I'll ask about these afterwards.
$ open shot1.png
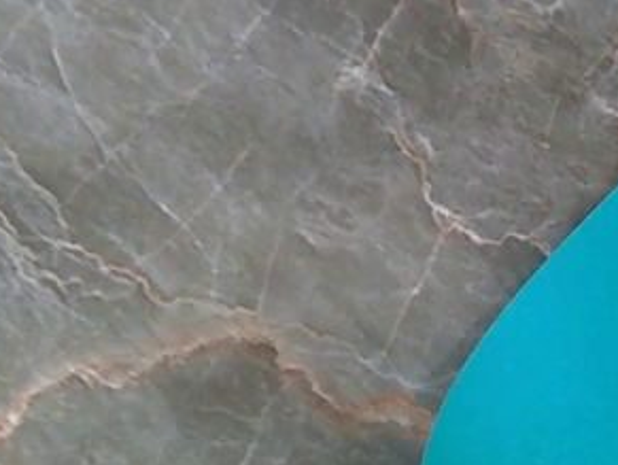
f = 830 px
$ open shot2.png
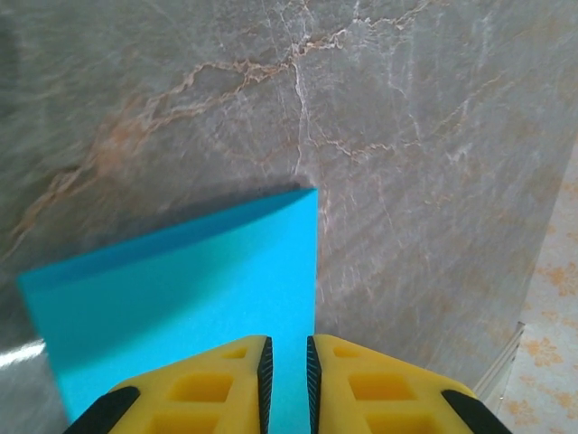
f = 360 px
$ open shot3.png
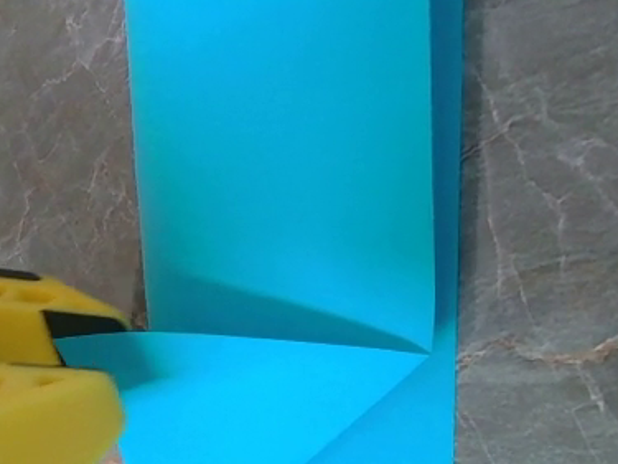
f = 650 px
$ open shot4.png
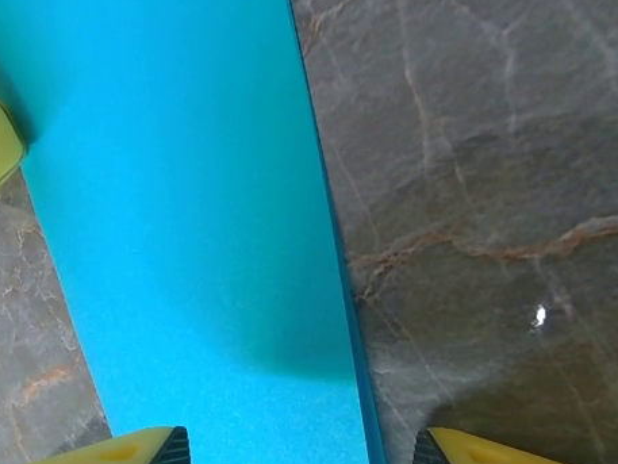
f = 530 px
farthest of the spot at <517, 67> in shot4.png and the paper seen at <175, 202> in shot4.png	paper seen at <175, 202> in shot4.png
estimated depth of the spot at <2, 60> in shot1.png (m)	0.13
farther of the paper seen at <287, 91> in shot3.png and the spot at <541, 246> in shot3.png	paper seen at <287, 91> in shot3.png
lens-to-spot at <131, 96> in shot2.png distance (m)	0.09
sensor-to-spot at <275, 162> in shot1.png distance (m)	0.13
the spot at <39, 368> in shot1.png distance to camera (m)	0.12
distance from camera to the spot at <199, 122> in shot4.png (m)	0.09
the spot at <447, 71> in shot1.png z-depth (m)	0.13
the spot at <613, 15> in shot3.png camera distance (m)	0.10
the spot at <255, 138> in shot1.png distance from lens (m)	0.13
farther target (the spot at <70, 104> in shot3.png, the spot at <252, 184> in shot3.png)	spot at <70, 104> in shot3.png
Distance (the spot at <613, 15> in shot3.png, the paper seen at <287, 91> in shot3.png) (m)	0.07
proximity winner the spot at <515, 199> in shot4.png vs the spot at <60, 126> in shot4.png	spot at <515, 199> in shot4.png
